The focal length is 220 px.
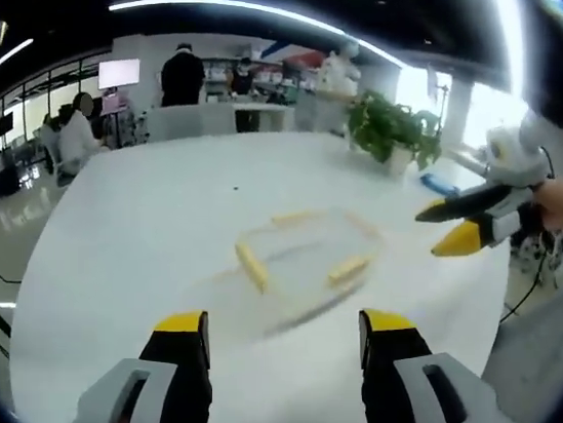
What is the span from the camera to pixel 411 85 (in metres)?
3.83

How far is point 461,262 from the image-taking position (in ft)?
1.10

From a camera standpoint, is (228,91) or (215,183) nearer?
(215,183)

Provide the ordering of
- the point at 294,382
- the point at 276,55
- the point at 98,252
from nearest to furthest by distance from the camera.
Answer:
the point at 294,382, the point at 98,252, the point at 276,55

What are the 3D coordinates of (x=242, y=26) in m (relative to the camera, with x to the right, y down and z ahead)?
(-0.809, -3.764, 3.184)

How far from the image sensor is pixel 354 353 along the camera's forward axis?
0.652 feet

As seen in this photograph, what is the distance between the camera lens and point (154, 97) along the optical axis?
3.29m

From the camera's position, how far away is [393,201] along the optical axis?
550 mm

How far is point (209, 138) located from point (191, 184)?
0.55m

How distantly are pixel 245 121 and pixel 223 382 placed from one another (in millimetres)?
3560

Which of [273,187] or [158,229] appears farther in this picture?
[273,187]

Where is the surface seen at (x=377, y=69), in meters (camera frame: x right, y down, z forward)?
(2.439, -3.616, 4.276)

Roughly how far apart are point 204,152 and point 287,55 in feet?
15.57

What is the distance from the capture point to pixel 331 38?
3.53 m

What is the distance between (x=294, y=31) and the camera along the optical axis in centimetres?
339.4

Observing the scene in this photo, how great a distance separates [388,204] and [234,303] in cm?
46.0

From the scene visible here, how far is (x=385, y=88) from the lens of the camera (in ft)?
14.29

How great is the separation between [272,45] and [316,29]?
112.3 cm

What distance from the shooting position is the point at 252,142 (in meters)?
0.96

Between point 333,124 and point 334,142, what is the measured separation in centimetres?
30.8

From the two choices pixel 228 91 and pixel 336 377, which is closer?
pixel 336 377

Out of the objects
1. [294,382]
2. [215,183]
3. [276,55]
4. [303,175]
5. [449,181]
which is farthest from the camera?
[276,55]

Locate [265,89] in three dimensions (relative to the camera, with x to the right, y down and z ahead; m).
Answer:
(-0.372, -2.701, 4.305)
